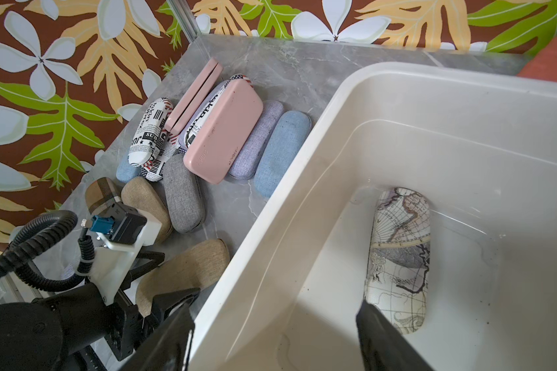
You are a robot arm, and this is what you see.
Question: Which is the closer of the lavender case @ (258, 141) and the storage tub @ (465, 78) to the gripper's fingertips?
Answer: The storage tub.

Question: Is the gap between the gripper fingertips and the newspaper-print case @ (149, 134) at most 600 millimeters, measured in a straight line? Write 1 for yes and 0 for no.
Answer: 1

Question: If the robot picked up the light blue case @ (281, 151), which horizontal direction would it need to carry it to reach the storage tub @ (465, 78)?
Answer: Right.

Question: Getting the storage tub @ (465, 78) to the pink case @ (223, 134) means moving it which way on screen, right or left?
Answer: Left.

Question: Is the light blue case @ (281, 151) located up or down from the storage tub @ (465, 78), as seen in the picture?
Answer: Down.

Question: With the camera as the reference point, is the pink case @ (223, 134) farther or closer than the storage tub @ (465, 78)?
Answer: Farther.

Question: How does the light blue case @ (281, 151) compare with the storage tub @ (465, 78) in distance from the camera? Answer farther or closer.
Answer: Farther.

